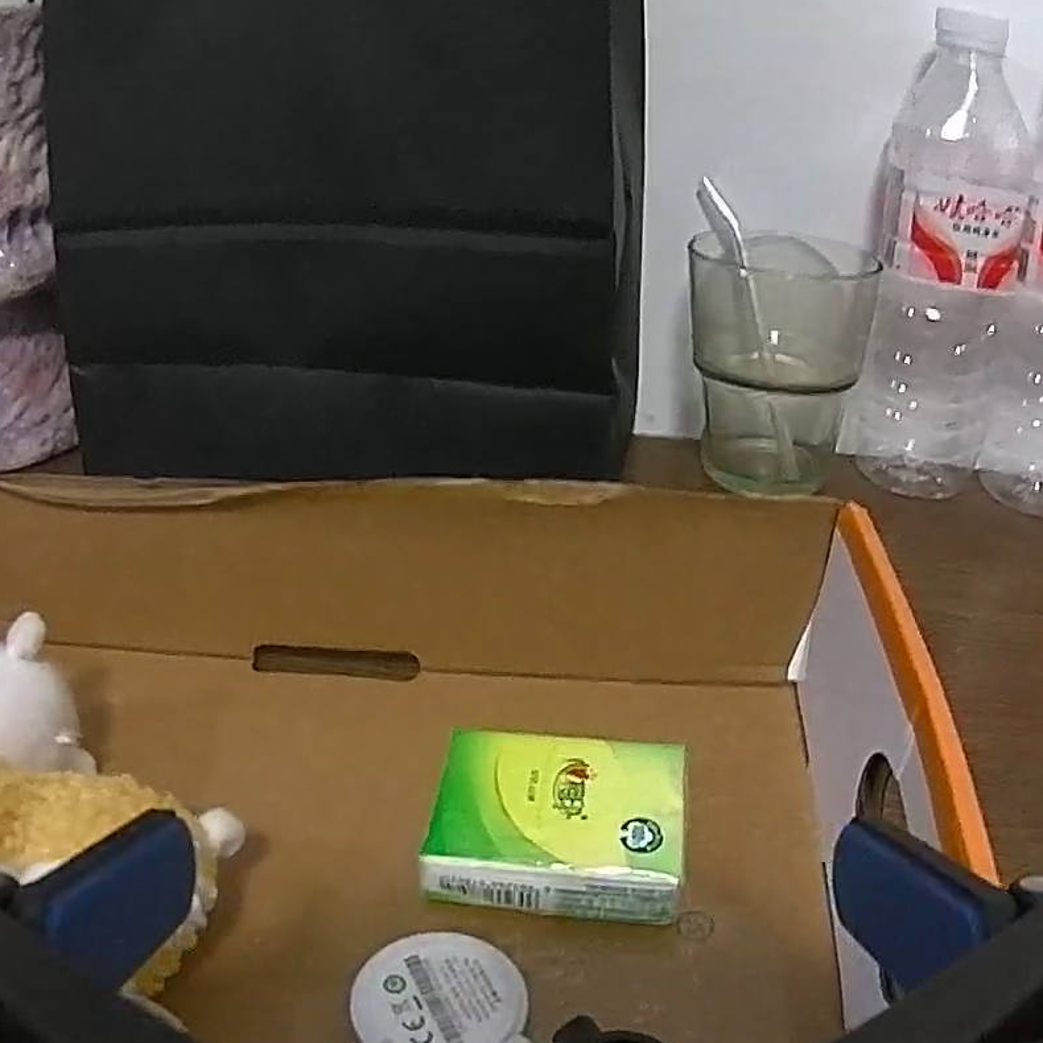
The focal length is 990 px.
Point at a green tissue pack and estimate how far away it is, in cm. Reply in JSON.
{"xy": [555, 827], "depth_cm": 24.5}
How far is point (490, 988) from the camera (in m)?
0.215
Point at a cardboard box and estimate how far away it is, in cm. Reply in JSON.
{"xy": [383, 615], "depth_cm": 32.2}
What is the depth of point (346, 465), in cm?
42.0
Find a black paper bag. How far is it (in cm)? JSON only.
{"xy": [337, 167], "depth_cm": 35.7}
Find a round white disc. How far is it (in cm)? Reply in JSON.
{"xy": [442, 998], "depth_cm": 21.2}
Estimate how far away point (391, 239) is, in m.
0.366
